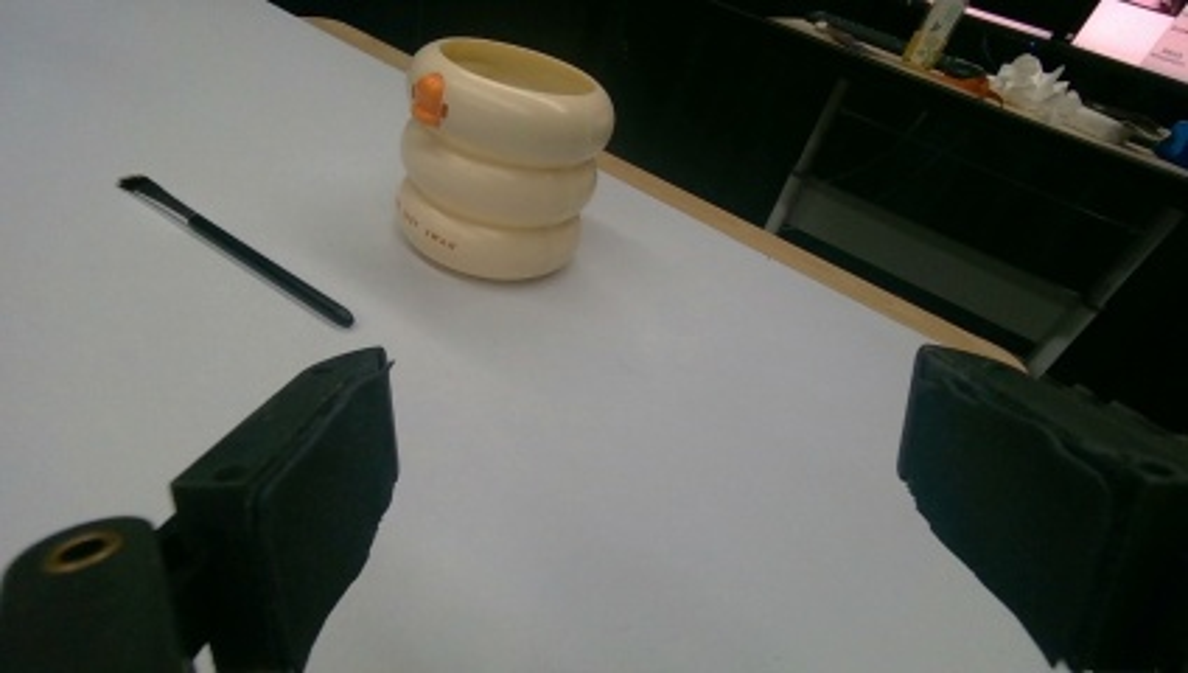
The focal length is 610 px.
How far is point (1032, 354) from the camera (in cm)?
157.8
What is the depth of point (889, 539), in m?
0.254
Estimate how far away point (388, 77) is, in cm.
54.0
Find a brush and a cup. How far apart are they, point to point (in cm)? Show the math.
Brush: pixel (239, 250), depth: about 28.1 cm
Cup: pixel (500, 155), depth: about 27.8 cm
Offset in the image plane: about 12.9 cm
Depth offset = 28.1 - 27.8 = 0.3 cm
Total distance = sqrt(offset in the image plane^2 + depth offset^2) = sqrt(12.9^2 + 0.3^2) = 12.9 cm
